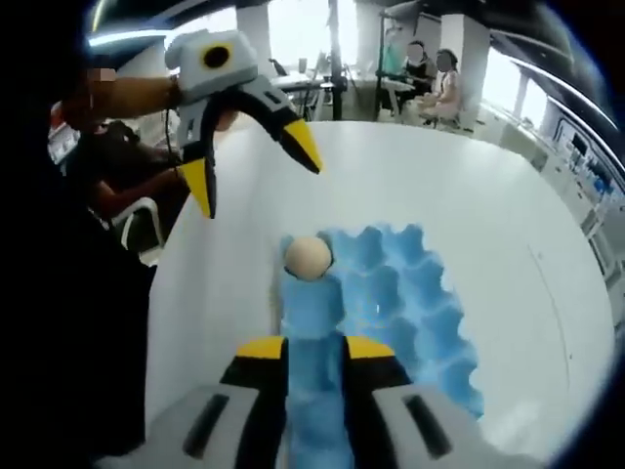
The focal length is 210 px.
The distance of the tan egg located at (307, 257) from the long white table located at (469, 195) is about 0.319 m.
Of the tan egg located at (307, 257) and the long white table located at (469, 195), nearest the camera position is the tan egg.
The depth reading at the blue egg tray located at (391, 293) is 0.155 m.
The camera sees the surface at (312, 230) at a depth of 0.240 m.
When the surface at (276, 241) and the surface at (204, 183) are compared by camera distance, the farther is the surface at (276, 241).
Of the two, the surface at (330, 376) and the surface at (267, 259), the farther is the surface at (267, 259).
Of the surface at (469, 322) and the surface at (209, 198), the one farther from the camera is the surface at (469, 322).
